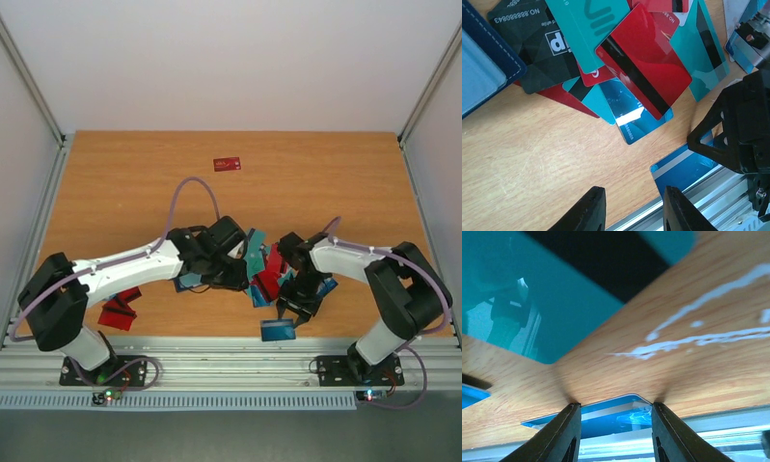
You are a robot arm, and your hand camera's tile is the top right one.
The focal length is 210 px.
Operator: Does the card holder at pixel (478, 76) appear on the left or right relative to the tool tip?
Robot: left
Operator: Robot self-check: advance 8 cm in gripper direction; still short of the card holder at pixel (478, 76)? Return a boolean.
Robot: false
